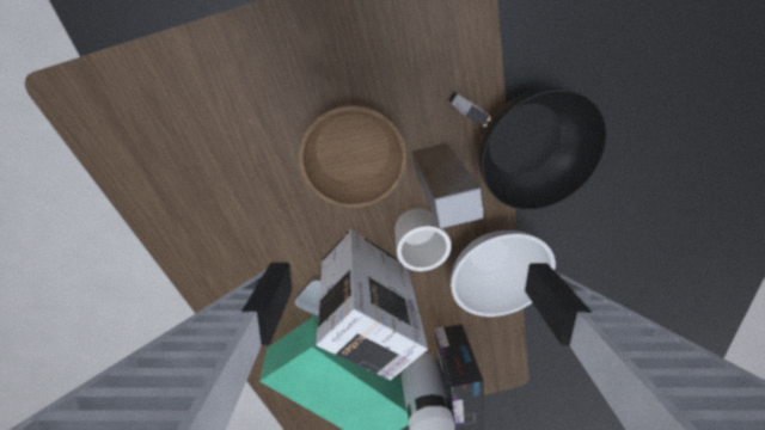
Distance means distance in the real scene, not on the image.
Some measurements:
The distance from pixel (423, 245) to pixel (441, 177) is 137 mm.
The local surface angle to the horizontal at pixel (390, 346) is 0°.
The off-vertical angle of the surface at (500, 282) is 45°.
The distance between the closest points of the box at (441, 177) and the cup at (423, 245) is 38 mm.
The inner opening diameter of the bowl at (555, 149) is 119 mm.
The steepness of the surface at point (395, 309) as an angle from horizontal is 90°.
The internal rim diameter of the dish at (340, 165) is 95 mm.
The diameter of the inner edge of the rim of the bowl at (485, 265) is 114 mm.
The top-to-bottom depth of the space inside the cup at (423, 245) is 41 mm.
